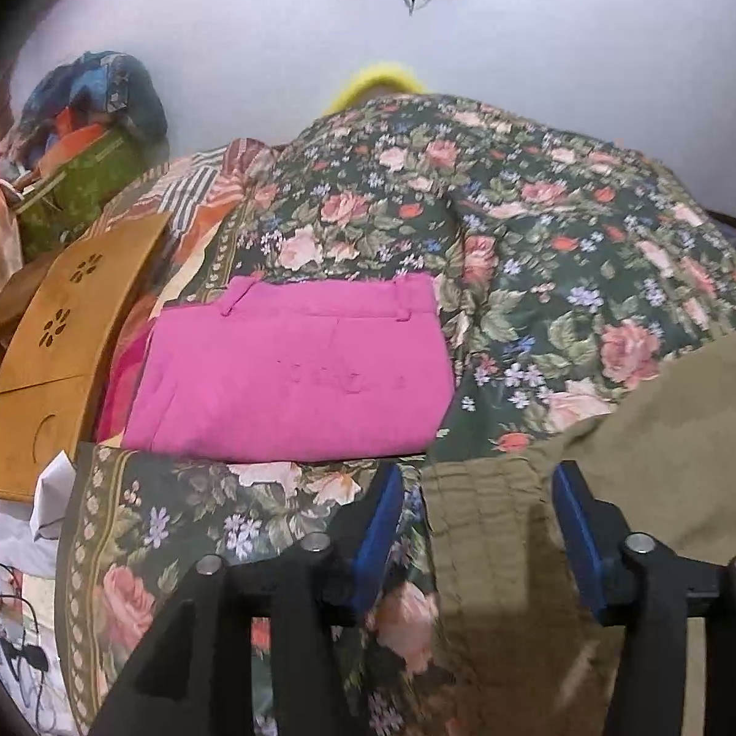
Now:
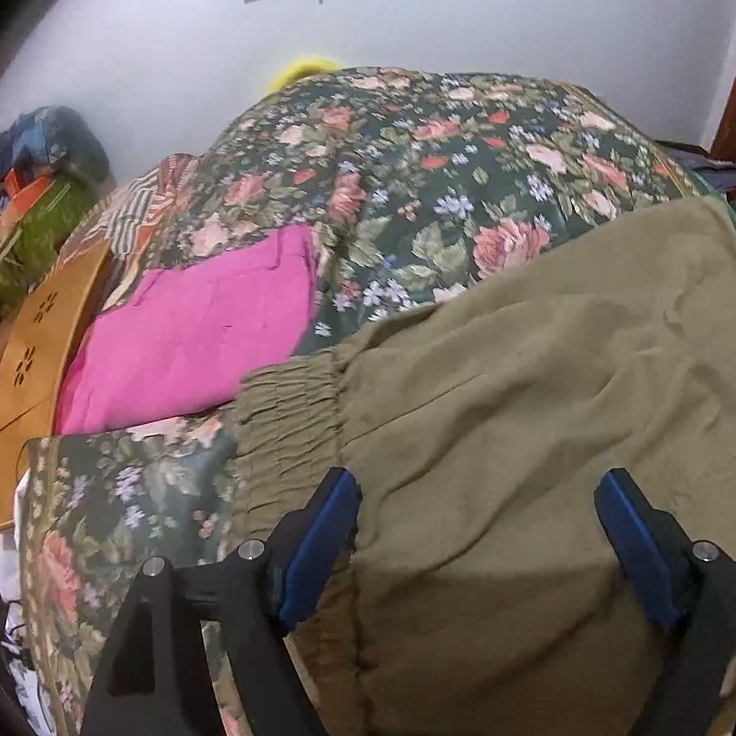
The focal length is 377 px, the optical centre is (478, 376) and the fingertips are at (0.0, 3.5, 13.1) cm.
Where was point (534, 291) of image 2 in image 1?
[665, 407]
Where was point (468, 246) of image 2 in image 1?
[597, 342]
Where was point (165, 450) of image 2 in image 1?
[285, 503]
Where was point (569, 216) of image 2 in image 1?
[676, 324]
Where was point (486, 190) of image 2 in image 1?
[610, 286]
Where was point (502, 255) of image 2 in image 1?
[623, 356]
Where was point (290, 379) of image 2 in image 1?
[490, 487]
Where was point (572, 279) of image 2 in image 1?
[694, 399]
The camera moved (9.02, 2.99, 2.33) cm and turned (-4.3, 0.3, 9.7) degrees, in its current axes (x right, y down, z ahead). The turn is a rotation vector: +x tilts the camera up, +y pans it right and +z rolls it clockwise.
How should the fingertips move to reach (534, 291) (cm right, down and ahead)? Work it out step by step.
In image 1: (665, 407)
Lens distortion: too large to triangulate
Depth: about 20.0 cm
Right of the camera = (x - centre x) * depth / focal length = (534 - 478) * 20.0 / 377 = 3.0 cm
Down from the camera = (y - centre y) * depth / focal length = (291 - 376) * 20.0 / 377 = -4.5 cm
From the fingertips = (right, down, depth) - fingertips = (3.0, -4.5, 20.0) - (0.0, 3.5, 13.1) = (3.0, -8.0, 6.9) cm
Between the fingers? no
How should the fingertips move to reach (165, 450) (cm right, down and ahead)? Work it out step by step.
In image 1: (285, 503)
Lens distortion: too large to triangulate
Depth: about 16.0 cm
Right of the camera: about -18.4 cm
Down from the camera: about 4.4 cm
From the fingertips = (right, down, depth) - fingertips = (-18.4, 4.4, 16.0) - (0.0, 3.5, 13.1) = (-18.4, 0.9, 2.9) cm
Between the fingers? no
